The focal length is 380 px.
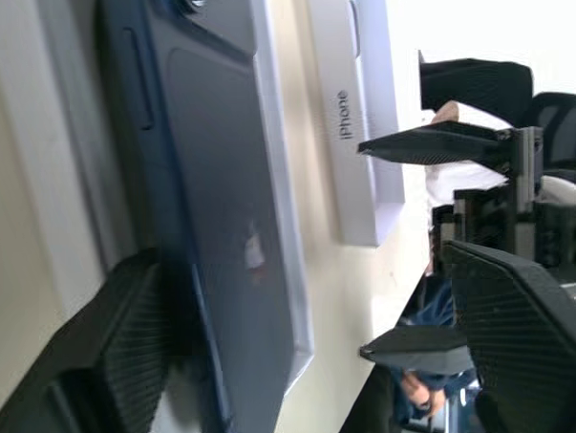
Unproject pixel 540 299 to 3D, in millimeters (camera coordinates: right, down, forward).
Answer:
(44, 14, 64)

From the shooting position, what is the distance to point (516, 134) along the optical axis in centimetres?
16.2

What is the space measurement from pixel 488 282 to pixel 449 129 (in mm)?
104

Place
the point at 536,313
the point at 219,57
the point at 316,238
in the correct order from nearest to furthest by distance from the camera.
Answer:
the point at 536,313, the point at 219,57, the point at 316,238

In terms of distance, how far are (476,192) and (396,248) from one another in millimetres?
240

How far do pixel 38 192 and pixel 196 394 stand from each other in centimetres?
5.5

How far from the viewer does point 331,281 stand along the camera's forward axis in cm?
25.1

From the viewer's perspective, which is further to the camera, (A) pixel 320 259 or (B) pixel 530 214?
(A) pixel 320 259

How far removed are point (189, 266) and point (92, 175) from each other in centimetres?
3.1

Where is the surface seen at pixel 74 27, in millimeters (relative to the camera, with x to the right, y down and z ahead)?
(-45, -40, 78)

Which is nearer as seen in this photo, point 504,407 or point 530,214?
point 504,407

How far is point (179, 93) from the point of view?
0.264 feet

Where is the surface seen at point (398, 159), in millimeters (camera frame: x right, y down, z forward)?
(49, -26, 168)

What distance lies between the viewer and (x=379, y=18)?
0.277 meters

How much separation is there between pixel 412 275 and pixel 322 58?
0.360 meters

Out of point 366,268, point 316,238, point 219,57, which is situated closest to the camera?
point 219,57

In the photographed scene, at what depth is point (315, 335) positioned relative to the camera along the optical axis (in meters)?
0.228

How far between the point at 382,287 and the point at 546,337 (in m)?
0.308

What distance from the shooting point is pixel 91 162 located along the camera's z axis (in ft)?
0.268

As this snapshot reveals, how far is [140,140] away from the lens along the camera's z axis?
0.246 ft

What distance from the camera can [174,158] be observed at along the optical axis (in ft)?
0.245

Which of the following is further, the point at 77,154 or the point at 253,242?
the point at 253,242

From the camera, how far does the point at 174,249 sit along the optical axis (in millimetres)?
76
